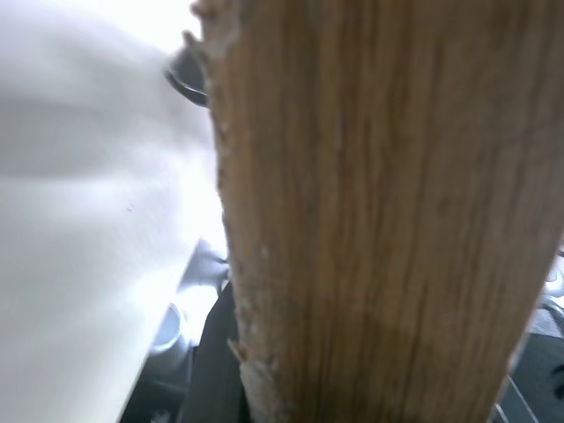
Q: What is the Euclidean distance between point 376,66 and point 534,40 (metres)?
A: 0.017 m
Q: I need the actual distance from point 468,106 to point 539,26, not the on-screen one. (in metres)
A: 0.010 m
Q: Is point 529,90 nearer than 0.02 m to the camera or not?
A: No
B: Yes
A: A: No
Q: Is point 407,51 less than 0.027 m out from the lens?
A: Yes
B: No
A: B: No
Q: How far away does point 539,26 sit from the point where this was shot?
A: 0.024 m
B: 0.037 m
A: B: 0.037 m
Q: Compute the depth of point 534,40 in camera coordinates.
A: 0.095 m
B: 0.060 m
C: 0.024 m
D: 0.038 m
A: D: 0.038 m
Q: Give the 3D distance separating point 364,90 and point 407,51. (in metres)
A: 0.006 m
